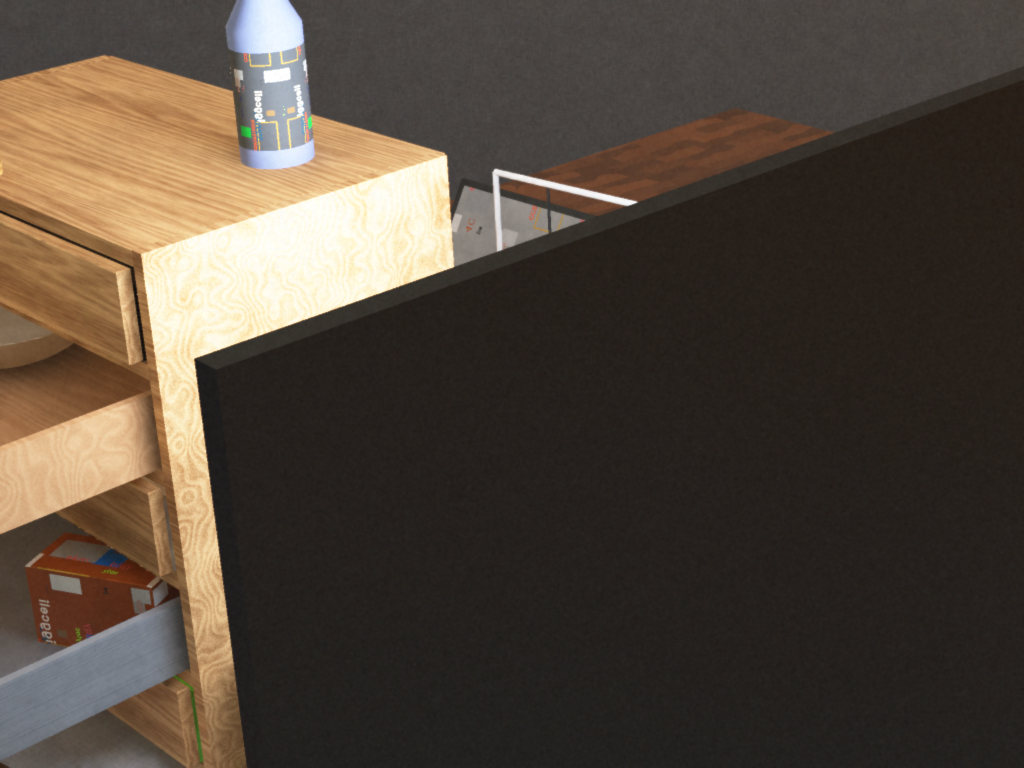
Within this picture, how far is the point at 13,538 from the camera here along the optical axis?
5.695 ft

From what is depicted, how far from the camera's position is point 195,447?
1444mm

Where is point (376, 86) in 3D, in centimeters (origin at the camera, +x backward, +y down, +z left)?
(-430.0, -67.2, 30.6)

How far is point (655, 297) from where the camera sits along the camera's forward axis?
1128mm

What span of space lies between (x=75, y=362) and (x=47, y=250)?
0.706 ft

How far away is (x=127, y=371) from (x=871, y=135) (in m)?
0.70

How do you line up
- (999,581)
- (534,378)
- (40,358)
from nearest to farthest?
(534,378) → (999,581) → (40,358)

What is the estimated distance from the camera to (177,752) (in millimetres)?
1560

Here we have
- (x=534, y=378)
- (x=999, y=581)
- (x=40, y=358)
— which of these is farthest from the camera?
(x=40, y=358)

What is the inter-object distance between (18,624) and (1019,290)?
855mm

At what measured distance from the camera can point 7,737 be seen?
1.42m

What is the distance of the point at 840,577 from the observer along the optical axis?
134.2 cm

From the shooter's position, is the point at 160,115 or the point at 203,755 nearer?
the point at 203,755

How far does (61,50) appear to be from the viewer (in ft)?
13.83

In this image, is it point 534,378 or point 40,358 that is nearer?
point 534,378

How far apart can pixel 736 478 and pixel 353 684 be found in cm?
31.0

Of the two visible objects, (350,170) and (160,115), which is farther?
(160,115)

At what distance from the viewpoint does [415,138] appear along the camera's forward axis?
435.7 cm

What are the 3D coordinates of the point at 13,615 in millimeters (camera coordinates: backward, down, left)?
(-1612, 196, 422)

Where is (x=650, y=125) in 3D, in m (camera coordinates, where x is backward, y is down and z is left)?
(-4.385, -0.595, -0.319)

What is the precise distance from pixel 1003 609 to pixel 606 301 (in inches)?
22.53

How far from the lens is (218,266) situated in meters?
1.41

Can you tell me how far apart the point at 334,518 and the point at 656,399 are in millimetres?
241
